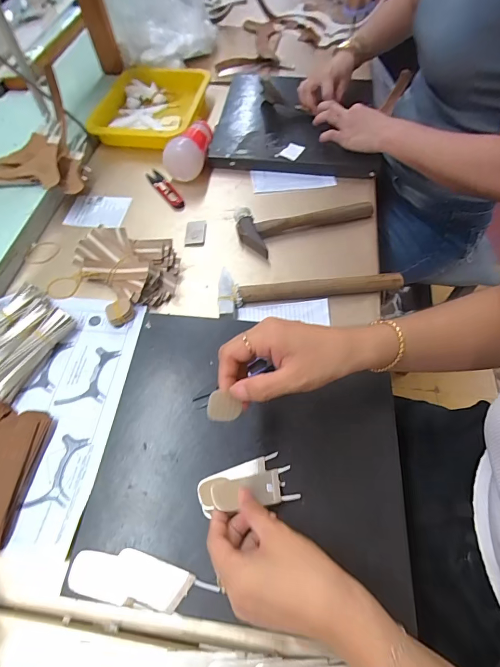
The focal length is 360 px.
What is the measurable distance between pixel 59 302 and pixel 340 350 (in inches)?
15.65

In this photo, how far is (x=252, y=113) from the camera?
696 millimetres

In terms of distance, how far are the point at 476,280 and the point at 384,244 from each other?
247 mm

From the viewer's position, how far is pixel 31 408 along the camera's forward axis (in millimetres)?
421

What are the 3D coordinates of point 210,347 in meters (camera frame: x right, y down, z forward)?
(-0.048, 0.017, 0.441)

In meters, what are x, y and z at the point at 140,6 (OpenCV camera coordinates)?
(-0.257, -0.770, 0.852)

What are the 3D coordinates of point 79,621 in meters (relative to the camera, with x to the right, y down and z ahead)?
(-0.153, 0.259, 0.324)

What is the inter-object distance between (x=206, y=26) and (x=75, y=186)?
1.918ft

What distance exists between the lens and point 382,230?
70.8cm

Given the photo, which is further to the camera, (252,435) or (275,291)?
(275,291)

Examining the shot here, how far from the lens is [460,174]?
18.77 inches

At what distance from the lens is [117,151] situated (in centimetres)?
68.9

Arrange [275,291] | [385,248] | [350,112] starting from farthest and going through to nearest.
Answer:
[385,248] > [350,112] > [275,291]

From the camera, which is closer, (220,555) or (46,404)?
(220,555)

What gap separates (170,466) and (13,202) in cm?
48.2

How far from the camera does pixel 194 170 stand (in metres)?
0.611

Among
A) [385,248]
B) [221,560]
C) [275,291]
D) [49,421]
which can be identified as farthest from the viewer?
[385,248]

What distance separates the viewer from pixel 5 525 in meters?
0.358

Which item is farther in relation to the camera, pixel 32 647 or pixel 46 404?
pixel 46 404

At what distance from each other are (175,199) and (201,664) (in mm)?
588

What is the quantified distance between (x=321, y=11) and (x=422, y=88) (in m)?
0.570

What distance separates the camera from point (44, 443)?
1.311ft

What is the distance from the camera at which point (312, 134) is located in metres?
0.636
